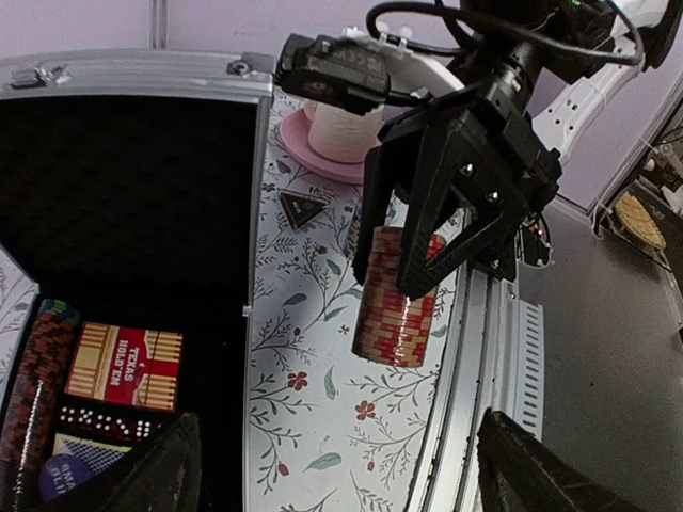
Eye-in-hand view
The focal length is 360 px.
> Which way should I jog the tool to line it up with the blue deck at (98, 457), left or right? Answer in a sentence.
Horizontally, the blue deck at (98, 457) is offset from the gripper to the left.
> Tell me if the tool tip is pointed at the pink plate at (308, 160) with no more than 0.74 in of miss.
No.
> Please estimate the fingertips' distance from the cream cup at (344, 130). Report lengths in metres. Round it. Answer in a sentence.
The straight-line distance between the gripper tips and the cream cup at (344, 130) is 0.44 m.
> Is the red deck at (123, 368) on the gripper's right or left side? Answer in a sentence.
With respect to the fingers, the red deck at (123, 368) is located on the left.
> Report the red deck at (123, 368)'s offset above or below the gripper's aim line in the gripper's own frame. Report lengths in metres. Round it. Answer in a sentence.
The gripper's vertical error to the red deck at (123, 368), expressed in its own frame, is 0.10 m down.
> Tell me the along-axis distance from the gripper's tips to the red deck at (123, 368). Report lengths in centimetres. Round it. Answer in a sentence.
The forward distance from the fingertips along the tool axis to the red deck at (123, 368) is 11 cm.
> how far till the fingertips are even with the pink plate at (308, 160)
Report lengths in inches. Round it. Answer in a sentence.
Projected onto the approach axis, the distance from the fingertips to the pink plate at (308, 160) comes to 17 in.
